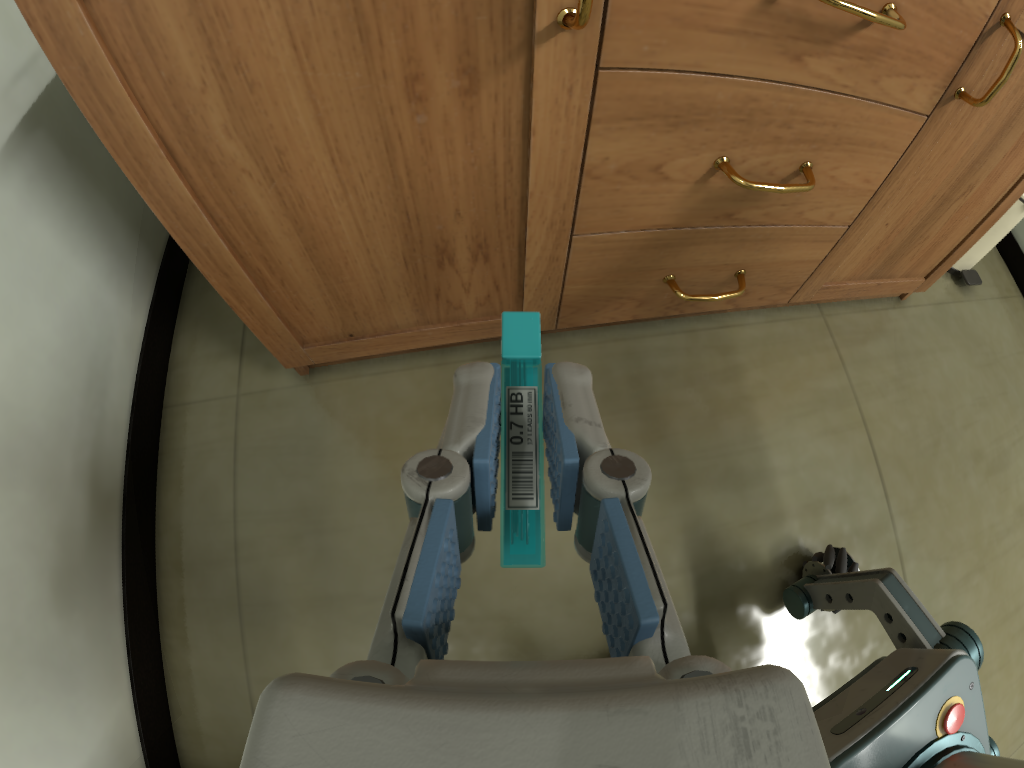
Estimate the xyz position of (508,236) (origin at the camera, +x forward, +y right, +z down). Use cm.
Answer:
(57.2, -0.4, -17.8)

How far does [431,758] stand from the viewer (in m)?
0.041

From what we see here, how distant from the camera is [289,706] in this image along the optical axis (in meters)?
0.044

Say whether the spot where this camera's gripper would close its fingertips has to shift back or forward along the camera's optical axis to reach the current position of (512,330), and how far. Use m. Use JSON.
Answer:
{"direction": "forward", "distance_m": 0.027}

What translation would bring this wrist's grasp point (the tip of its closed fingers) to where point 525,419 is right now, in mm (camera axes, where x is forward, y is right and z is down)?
(14, 1, -1)

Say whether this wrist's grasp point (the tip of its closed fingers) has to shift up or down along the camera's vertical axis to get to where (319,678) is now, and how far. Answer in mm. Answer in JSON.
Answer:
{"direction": "down", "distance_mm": 25}

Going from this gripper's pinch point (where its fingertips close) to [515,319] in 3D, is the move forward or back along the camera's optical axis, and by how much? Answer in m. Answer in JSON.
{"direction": "forward", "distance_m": 0.028}

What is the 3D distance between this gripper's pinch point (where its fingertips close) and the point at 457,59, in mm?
352

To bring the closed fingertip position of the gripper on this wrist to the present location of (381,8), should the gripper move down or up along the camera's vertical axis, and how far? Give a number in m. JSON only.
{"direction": "up", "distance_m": 0.296}

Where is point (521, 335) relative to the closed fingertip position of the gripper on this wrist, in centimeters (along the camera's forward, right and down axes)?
(2.6, 0.0, -2.8)

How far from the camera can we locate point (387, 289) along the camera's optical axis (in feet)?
2.066

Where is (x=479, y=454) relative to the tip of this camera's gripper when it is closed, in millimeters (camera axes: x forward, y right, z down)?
(-29, -10, 4)

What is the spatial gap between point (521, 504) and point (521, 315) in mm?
64

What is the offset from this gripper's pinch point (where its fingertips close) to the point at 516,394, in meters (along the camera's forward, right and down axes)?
(0.017, -0.002, -0.008)

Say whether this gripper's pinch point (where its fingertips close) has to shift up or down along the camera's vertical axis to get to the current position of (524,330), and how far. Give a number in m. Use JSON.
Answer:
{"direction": "up", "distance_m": 0.029}

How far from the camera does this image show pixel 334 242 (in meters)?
0.525

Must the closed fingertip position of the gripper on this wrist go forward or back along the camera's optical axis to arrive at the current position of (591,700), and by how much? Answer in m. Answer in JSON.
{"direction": "back", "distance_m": 0.088}

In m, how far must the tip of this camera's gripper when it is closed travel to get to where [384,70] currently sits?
0.356
